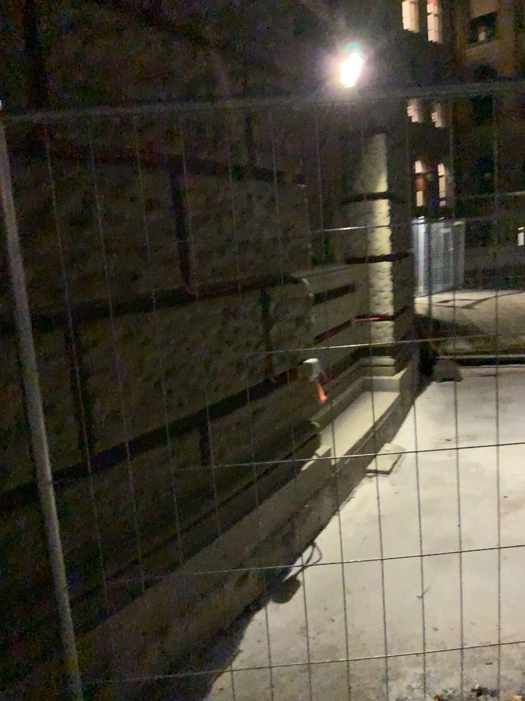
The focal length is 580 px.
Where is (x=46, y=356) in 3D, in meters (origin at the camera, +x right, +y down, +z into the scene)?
(-0.66, 0.04, 1.78)

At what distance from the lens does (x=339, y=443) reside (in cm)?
379

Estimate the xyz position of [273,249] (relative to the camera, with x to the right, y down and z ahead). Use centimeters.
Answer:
(6, -46, 290)

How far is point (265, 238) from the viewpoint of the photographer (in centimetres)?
283

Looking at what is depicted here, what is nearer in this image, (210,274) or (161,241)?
(161,241)

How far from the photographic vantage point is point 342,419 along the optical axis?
13.7 ft

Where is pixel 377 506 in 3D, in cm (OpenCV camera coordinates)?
(48, 68, 242)

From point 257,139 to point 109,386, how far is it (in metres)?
1.52

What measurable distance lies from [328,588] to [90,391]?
4.84ft

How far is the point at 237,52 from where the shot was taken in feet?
8.65

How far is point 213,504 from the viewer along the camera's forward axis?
1.84m

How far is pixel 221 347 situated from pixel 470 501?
1812 mm

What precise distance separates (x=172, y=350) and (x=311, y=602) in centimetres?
126

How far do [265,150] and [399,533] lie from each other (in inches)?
84.2

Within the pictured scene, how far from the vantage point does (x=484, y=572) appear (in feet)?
8.85

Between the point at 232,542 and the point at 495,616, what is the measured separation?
1.15 meters

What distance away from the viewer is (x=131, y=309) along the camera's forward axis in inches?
84.5

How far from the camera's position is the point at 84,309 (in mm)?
1945

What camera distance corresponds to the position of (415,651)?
2.25 meters
